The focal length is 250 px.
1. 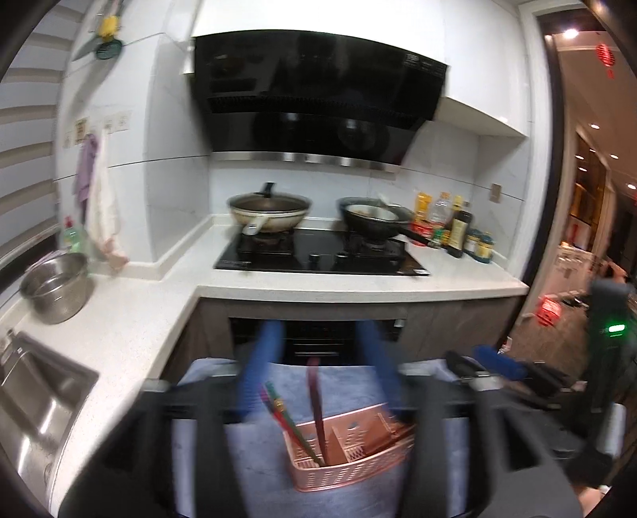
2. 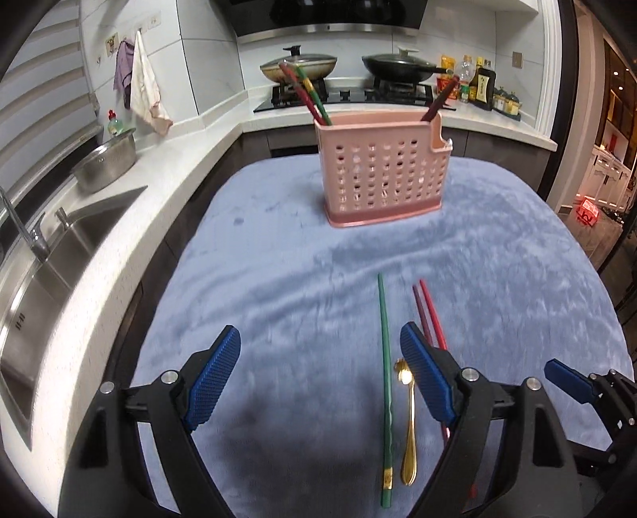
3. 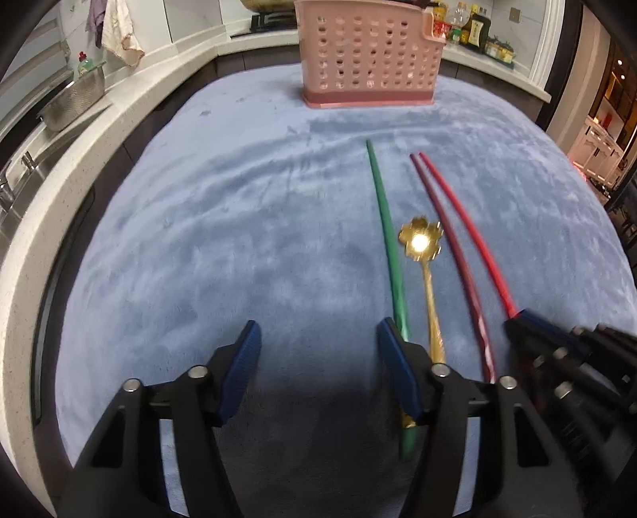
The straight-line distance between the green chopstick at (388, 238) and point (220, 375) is 12.3cm.
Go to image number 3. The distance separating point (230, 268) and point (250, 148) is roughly 12.6cm.
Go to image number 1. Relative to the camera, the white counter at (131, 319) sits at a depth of 46.6cm.
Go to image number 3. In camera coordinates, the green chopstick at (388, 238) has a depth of 15.1cm.
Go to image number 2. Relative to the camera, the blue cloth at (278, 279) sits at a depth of 28.1cm.
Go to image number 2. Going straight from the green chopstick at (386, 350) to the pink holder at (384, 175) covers 21.2cm.
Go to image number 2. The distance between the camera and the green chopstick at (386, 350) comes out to 21.2cm.
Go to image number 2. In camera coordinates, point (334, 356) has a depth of 21.4cm.
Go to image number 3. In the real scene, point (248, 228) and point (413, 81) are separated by 28.4cm, point to point.
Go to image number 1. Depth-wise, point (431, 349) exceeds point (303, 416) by 51.0cm.
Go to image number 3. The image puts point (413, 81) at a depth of 24.0cm.
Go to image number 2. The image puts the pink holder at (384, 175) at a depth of 29.6cm.
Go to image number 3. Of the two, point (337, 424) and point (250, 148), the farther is point (250, 148).
